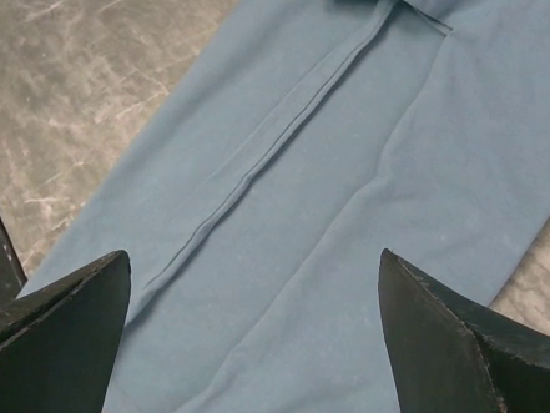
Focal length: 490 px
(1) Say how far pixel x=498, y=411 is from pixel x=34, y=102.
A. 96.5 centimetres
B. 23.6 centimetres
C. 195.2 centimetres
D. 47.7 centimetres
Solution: D. 47.7 centimetres
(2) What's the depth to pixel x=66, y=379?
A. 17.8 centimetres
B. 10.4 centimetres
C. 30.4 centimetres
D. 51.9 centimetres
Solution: B. 10.4 centimetres
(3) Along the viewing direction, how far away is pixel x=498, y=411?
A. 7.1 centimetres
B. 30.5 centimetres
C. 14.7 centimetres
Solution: A. 7.1 centimetres
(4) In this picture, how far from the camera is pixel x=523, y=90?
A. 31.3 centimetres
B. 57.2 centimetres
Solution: A. 31.3 centimetres
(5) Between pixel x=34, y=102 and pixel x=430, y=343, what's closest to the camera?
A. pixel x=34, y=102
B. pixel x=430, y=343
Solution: B. pixel x=430, y=343
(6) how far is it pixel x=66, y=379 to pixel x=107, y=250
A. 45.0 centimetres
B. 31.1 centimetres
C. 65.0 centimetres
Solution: B. 31.1 centimetres
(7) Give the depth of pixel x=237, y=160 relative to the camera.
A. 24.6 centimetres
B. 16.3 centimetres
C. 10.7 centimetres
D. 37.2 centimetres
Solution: D. 37.2 centimetres
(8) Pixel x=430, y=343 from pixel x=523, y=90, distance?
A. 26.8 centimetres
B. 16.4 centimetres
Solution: A. 26.8 centimetres
